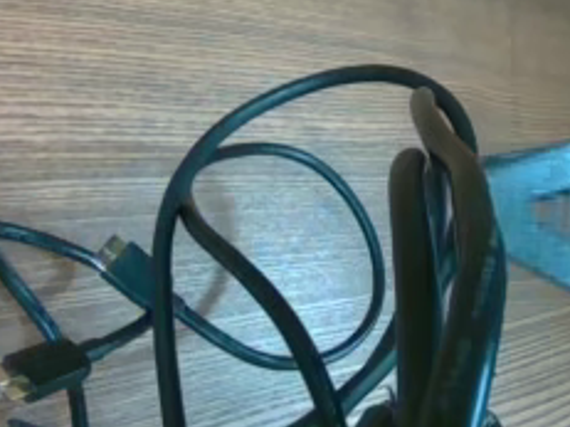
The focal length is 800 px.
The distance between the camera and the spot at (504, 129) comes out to 518 mm.
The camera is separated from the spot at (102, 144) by 348 mm.
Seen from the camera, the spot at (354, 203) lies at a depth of 428 mm.
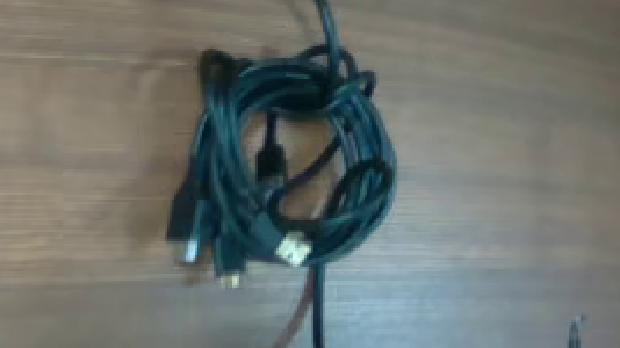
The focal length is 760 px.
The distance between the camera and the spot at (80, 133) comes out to 349 mm.
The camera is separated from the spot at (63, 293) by 337 mm.
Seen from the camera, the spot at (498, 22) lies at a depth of 521 mm.
